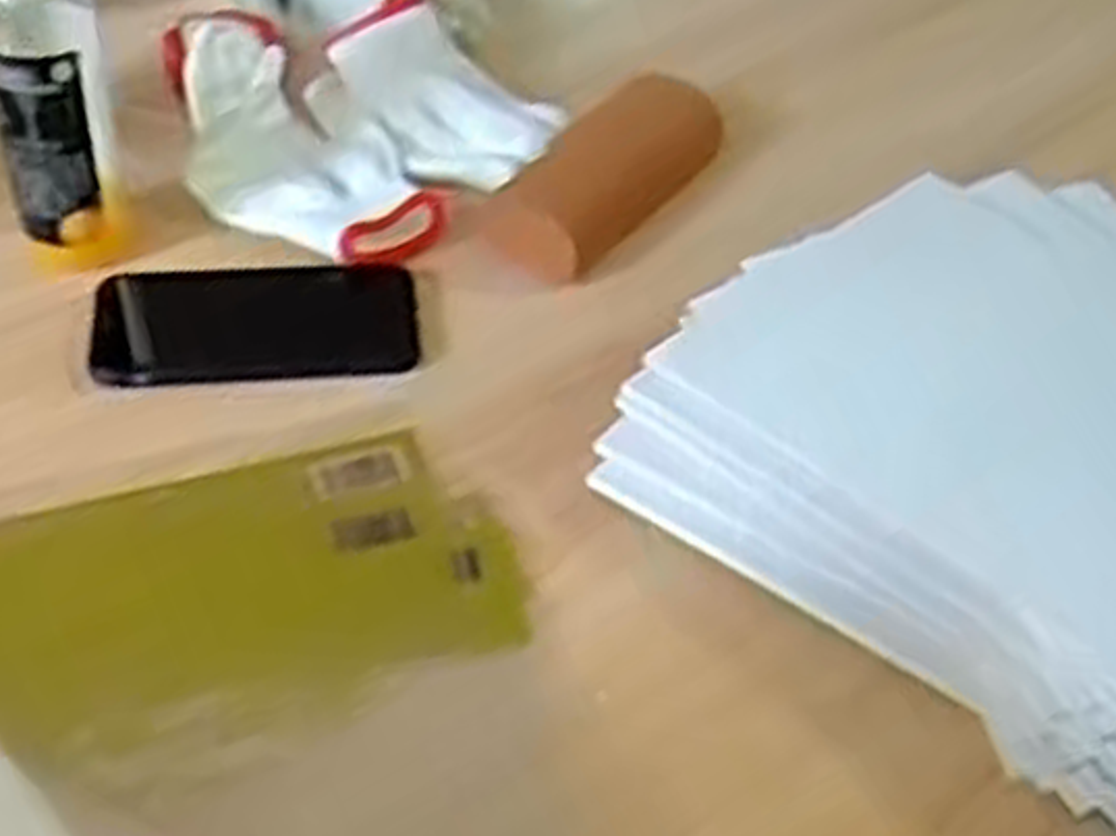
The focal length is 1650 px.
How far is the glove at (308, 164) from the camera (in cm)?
88.1
